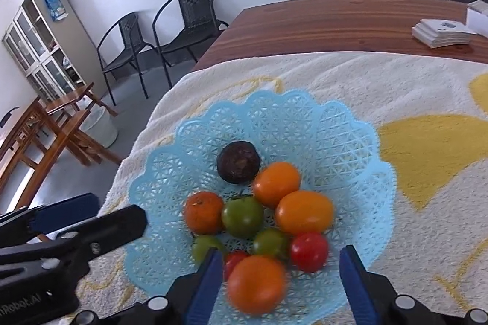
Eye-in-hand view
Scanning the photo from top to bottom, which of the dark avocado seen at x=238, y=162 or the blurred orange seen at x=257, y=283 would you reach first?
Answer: The dark avocado
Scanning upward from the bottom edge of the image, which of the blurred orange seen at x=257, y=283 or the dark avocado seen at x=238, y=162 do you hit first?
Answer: The blurred orange
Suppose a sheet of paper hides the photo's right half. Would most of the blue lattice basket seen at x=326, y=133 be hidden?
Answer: Yes
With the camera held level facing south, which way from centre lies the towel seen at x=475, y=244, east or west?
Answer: West
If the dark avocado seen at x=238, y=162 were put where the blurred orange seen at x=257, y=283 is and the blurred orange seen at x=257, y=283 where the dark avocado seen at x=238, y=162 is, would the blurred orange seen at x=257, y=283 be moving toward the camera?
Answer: No
